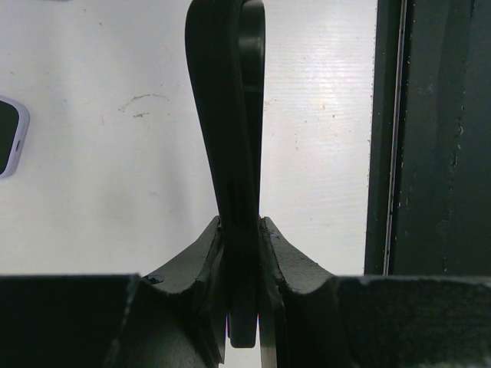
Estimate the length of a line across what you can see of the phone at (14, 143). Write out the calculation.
Actual span ≈ 6.7 cm
Opposite edges: (14, 101), (14, 170)
Span in pixels = 170 − 101 = 69 px
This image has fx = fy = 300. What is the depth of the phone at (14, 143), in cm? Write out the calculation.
Distance from the camera = focal length × actual span ÷ span in pixels = 300 × 6.7 ÷ 69 = 29.1 cm
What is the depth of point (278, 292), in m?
0.07
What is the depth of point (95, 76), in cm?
28.7
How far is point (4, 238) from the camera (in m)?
0.31
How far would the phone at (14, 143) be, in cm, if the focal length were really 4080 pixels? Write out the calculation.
Distance from the camera = focal length × actual span ÷ span in pixels = 4080 × 6.7 ÷ 69 = 396.2 cm
